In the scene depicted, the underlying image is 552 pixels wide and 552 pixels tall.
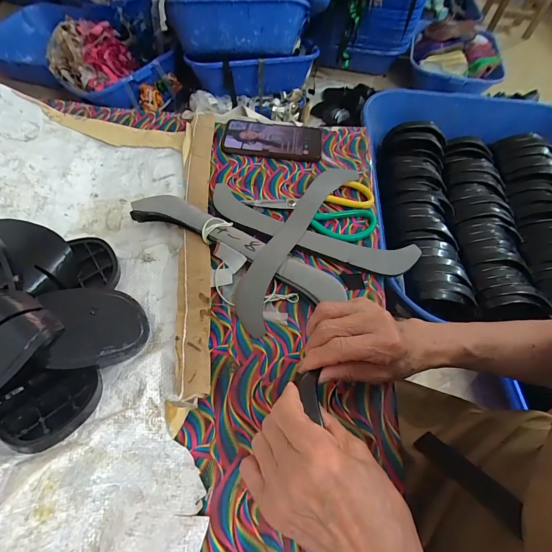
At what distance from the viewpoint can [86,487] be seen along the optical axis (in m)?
0.269

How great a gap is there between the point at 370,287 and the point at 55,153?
19.57 inches

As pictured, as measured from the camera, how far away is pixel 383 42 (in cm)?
204.9

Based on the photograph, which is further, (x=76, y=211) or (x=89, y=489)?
(x=76, y=211)

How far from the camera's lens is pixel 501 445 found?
1.192ft

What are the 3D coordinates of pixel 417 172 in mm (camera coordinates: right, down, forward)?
(318, -233, 698)

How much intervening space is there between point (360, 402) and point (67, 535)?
0.282m

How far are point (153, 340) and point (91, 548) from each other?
18.3 centimetres

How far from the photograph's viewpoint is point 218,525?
0.896 ft

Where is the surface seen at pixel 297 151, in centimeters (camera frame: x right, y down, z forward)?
(3.5, -20.6, 51.3)

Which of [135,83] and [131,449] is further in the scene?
[135,83]

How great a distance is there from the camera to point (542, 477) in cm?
24.8

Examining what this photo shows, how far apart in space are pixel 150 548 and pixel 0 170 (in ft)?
1.527

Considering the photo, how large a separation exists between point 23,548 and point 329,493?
239 millimetres

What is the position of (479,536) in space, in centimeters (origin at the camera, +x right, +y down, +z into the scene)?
(20.0, 25.5, 30.4)

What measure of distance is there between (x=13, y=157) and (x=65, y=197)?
8.2 centimetres

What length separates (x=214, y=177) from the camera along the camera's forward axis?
1.617 ft

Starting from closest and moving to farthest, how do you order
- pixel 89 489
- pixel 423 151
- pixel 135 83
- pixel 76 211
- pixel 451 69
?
pixel 89 489 → pixel 76 211 → pixel 423 151 → pixel 135 83 → pixel 451 69

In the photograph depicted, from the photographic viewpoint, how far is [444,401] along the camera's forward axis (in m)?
0.445

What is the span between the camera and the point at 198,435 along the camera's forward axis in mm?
309

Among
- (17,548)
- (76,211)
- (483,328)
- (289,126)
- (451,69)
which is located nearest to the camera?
(17,548)

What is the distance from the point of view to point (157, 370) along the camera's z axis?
0.321 metres

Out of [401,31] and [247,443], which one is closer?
[247,443]
